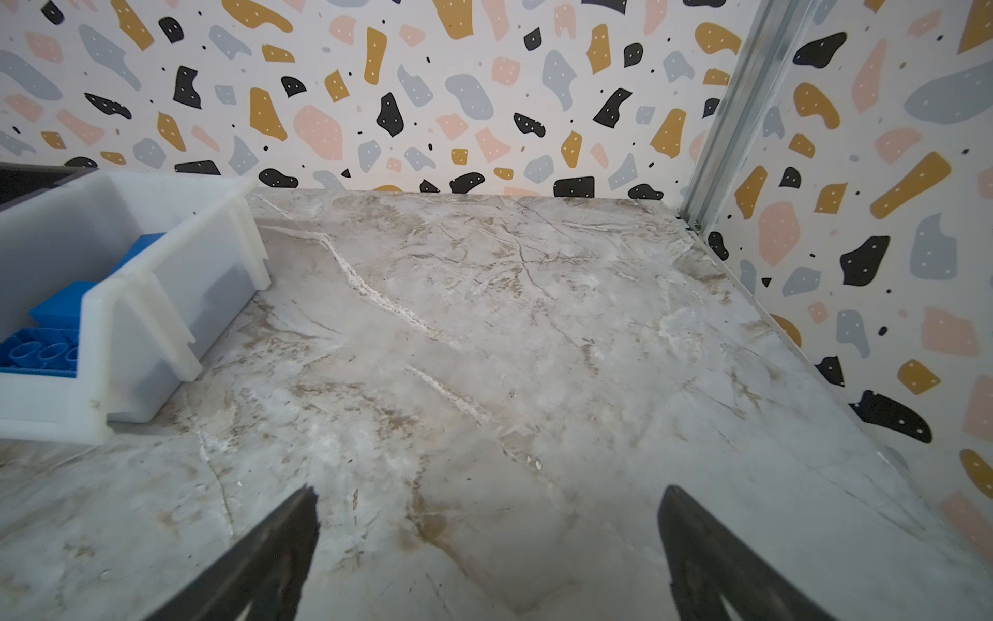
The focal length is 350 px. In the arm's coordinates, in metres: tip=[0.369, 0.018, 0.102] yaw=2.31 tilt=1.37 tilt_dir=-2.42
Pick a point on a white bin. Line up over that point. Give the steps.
White bin: at (160, 309)
Where the gripper would land: (475, 607)
Offset right in the image ≈ -0.175 m
Offset up in the image ≈ 0.107 m
Image right, in the arm's axes = (cos(yaw), sin(yaw)) = (cos(2.31), sin(2.31)) = (-0.674, 0.739)
Image up, in the arm's axes = (-sin(yaw), cos(yaw)) = (-0.739, -0.674)
Move = offset right × image right + offset up × image up = -0.175 × (-0.674, 0.739) + 0.107 × (-0.739, -0.674) = (0.039, -0.201) m
New position = tip + move = (0.369, 0.018) + (0.039, -0.201) = (0.408, -0.183) m
Distance to move = √(0.039² + (-0.201)²) = 0.205 m
Lined up already (within 0.02 m)? 0.205 ≥ 0.02, so no
